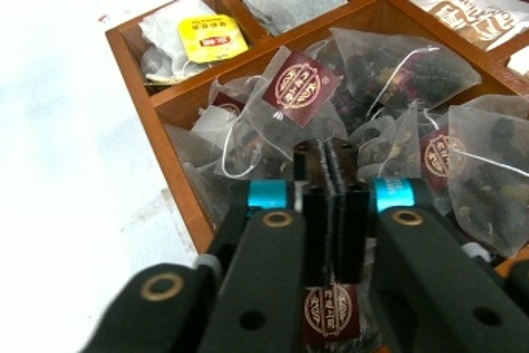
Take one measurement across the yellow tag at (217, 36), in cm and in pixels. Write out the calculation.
Real size ≈ 2.7 cm
Opposite edges: (183, 42), (240, 33)
Apparent size = √((240 − 183)² + (42 − 33)²) = 58 px
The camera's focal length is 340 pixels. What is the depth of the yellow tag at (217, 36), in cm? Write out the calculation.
Depth = focal length × real size ÷ apparent size = 340 × 2.7 ÷ 58 = 15.8 cm
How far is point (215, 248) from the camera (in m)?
0.08
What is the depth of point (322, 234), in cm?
9.0
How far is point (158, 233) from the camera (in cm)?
17.1
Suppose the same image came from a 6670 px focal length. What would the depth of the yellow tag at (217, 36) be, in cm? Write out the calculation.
Depth = focal length × real size ÷ apparent size = 6670 × 2.7 ÷ 58 = 310.5 cm
